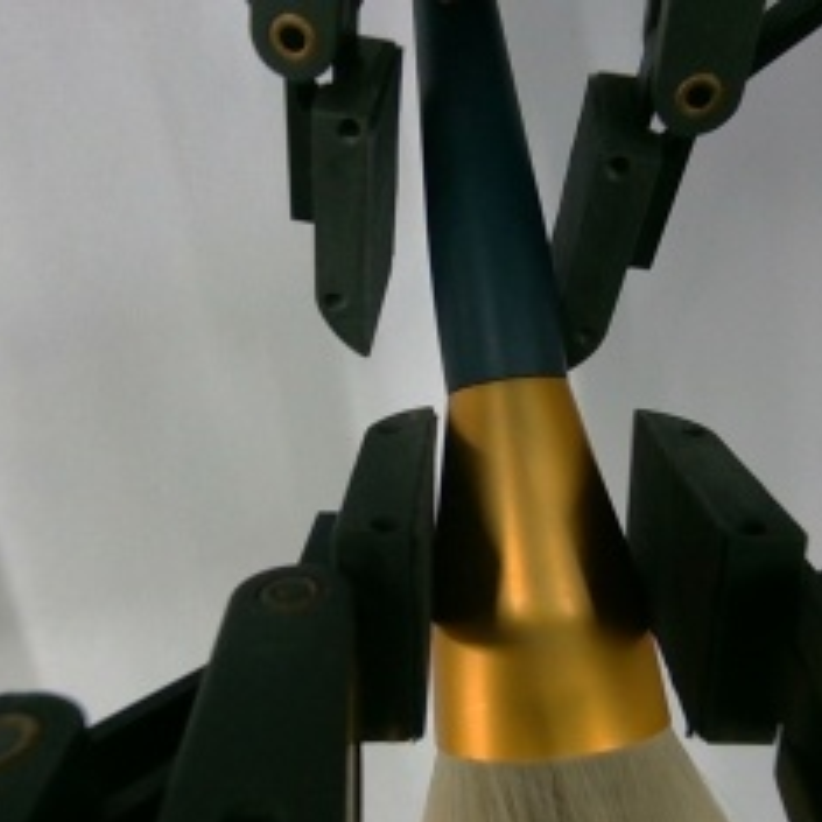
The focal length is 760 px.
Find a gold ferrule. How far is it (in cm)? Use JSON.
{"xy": [540, 645], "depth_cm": 7.6}
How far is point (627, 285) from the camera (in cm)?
18.5
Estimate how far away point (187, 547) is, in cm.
20.4
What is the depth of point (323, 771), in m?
0.049
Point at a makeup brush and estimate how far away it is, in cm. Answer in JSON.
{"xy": [561, 760], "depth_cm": 7.4}
